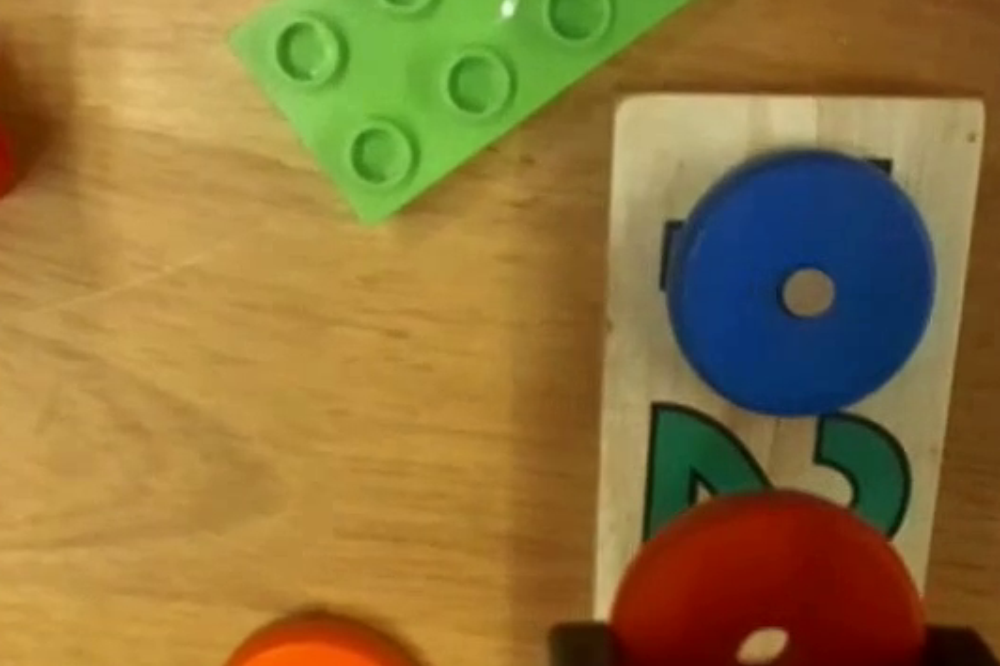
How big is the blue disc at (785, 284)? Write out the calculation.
True span ~ 3.8 cm
Edge pixels: (668, 284), (935, 284)
Apparent span = 935 - 668 = 267 px
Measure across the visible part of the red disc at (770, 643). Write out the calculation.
True span ~ 3.5 cm
Edge pixels: (617, 643), (920, 643)
Apparent span = 920 - 617 = 303 px
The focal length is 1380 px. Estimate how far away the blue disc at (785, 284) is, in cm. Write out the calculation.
Distance = focal length * true span / apparent span = 1380 * 3.8 / 267 = 19.6 cm
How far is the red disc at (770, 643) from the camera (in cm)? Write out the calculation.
Distance = focal length * true span / apparent span = 1380 * 3.5 / 303 = 15.9 cm
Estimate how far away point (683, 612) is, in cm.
16.0
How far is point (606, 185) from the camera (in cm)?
21.2
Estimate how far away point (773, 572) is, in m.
0.158
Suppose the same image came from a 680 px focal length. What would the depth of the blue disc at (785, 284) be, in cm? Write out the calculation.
Distance = focal length * true span / apparent span = 680 * 3.8 / 267 = 9.7 cm
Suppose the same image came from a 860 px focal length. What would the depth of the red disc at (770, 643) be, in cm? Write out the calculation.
Distance = focal length * true span / apparent span = 860 * 3.5 / 303 = 9.9 cm
